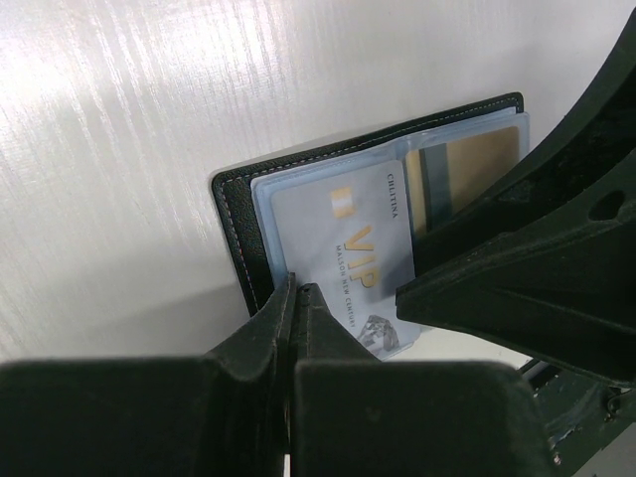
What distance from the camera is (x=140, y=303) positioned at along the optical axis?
132mm

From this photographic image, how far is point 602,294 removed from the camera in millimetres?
119

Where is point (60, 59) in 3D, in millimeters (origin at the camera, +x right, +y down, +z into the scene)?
(-72, -51, 106)

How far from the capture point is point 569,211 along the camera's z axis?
11.0 centimetres

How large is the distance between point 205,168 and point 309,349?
0.255 ft

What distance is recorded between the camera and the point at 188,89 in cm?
12.3

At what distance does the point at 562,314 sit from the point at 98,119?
0.156 metres

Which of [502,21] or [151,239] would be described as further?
[502,21]

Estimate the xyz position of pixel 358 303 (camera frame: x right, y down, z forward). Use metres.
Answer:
(0.016, 0.025, 0.161)

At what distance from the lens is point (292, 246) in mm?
143

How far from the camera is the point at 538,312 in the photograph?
0.131 metres

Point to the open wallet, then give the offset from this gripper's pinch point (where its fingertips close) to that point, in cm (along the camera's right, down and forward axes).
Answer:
(232, 214), offset (-2.5, -2.9, -1.3)

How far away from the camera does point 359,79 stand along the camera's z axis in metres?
0.150

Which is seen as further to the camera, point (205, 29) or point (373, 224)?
point (373, 224)

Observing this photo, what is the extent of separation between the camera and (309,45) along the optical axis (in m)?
0.138

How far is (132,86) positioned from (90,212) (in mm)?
40

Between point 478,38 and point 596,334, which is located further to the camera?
point 478,38
